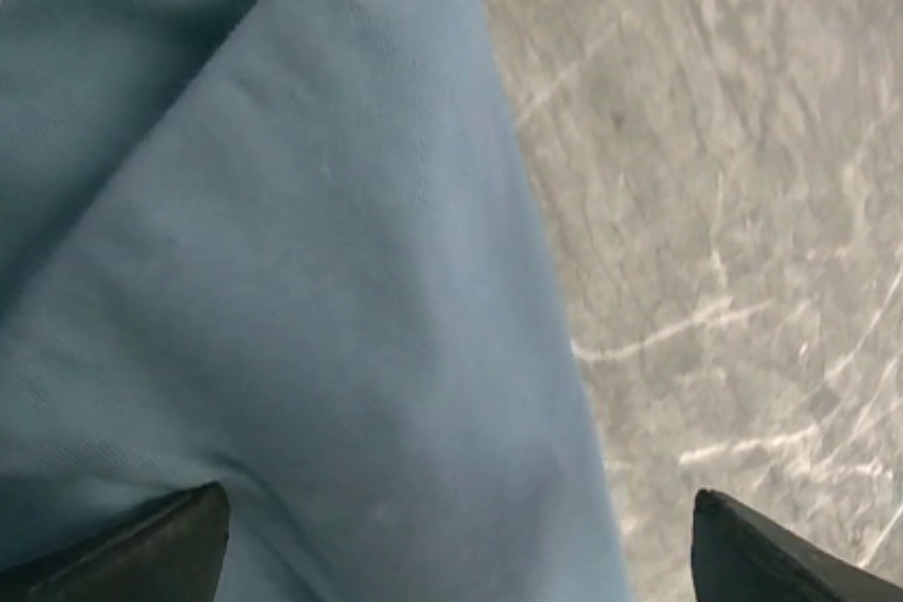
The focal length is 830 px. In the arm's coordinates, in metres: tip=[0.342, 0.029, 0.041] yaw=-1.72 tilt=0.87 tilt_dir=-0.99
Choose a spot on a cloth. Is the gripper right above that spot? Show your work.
Cloth: at (172, 215)
Where the gripper would land: (379, 465)
Gap right in the image ≈ -0.034 m
Gap up in the image ≈ 0.052 m
Image right, in the arm's axes = (cos(yaw), sin(yaw)) = (cos(-1.72), sin(-1.72)) = (-0.149, -0.989)
Image up, in the arm's axes = (-sin(yaw), cos(yaw)) = (0.989, -0.149)
Move = gap right · image right + gap up · image up = -0.034 · (-0.149, -0.989) + 0.052 · (0.989, -0.149) = (0.056, 0.026) m
New position = tip + move = (0.342, 0.029) + (0.056, 0.026) = (0.398, 0.055) m
Length of the move = √(0.056² + 0.026²) = 0.062 m
Lined up (within 0.02 m)? 0.062 ≥ 0.02, so no
